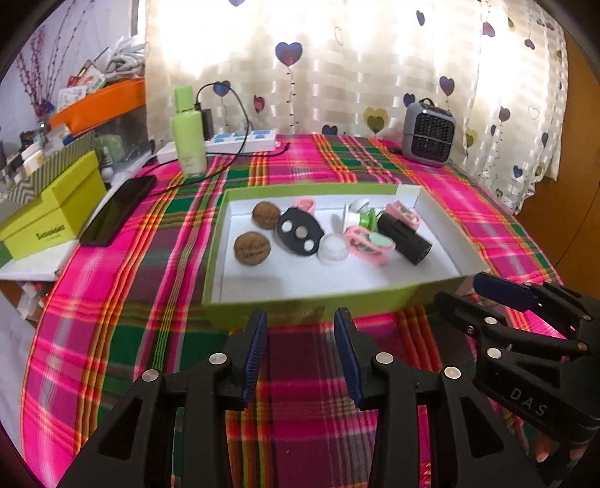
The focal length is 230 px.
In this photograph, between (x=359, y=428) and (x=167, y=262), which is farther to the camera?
(x=167, y=262)

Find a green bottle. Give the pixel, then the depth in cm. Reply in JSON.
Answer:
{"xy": [188, 133], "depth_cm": 28.4}

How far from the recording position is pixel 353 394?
69 mm

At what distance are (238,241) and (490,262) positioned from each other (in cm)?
28.8

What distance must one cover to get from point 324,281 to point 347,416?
4.36 inches

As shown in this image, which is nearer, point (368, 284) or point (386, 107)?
point (368, 284)

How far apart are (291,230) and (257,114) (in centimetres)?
43.4

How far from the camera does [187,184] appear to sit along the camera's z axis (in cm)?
31.5

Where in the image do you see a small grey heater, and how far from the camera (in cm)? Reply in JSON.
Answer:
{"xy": [428, 134], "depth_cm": 36.6}

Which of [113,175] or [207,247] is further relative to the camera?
[113,175]

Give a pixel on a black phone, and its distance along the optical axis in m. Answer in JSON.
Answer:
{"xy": [117, 210], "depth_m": 0.253}

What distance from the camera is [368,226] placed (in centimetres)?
21.7

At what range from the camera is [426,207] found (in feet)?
0.828

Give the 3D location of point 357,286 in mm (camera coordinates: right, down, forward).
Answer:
(49, 26, 191)

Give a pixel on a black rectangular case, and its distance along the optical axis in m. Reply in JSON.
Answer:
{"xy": [404, 238], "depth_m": 0.212}

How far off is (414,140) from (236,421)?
50.4 cm

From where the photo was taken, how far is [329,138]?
487mm

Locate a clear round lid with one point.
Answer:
[333,249]

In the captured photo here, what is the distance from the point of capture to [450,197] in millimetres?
320

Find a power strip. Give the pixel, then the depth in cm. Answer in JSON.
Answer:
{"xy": [250, 142], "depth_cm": 39.4}

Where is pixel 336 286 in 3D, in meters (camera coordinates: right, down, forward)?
(0.031, 0.026, 0.191)

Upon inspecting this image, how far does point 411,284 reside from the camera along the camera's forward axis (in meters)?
0.148

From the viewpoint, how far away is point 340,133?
527 mm
